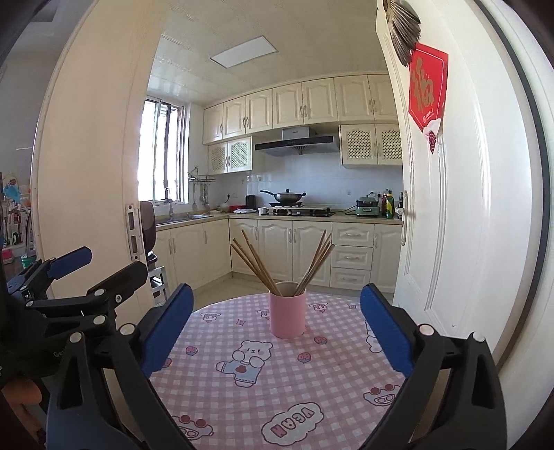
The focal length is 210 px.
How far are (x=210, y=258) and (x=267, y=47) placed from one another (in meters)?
2.146

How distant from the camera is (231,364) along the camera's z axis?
331 millimetres

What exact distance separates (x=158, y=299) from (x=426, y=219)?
1265 millimetres

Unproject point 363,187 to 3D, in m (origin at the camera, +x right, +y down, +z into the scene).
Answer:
(0.979, -0.423, 2.245)

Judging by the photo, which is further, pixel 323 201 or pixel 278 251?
pixel 323 201

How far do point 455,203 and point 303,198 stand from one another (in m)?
2.199

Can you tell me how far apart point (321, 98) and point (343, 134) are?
0.448 m

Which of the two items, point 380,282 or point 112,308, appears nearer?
point 112,308

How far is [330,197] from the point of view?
7.981 ft

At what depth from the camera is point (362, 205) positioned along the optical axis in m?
1.916

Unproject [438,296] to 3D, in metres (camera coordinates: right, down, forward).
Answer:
(0.462, 0.203, 0.458)

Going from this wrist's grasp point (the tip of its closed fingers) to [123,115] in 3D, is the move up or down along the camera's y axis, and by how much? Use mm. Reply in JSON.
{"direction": "up", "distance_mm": 295}

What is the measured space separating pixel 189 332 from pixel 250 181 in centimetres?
260.5

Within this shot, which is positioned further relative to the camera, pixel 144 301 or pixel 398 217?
pixel 398 217

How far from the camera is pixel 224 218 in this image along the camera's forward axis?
7.817 ft

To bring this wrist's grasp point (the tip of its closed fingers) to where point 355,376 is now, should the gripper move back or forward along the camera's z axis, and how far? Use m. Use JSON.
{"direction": "forward", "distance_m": 0.154}

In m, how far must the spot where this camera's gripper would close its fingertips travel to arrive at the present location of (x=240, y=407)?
0.264

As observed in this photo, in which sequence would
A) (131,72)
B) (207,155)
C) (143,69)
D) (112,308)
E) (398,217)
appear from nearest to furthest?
(112,308), (131,72), (143,69), (398,217), (207,155)

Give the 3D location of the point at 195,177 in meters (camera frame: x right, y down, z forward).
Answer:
(-1.077, -0.635, 2.641)

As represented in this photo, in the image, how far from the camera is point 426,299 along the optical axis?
20.55 inches

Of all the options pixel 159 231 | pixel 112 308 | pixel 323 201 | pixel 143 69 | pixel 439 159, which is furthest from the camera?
pixel 323 201

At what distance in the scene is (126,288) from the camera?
0.106 metres

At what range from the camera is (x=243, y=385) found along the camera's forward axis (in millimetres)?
280

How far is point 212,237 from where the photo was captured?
220.1cm

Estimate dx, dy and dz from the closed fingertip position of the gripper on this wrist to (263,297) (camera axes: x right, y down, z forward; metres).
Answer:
(-0.041, 0.179, 0.487)

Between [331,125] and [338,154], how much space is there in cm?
38.2

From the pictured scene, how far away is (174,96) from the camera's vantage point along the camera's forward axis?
2.135 m
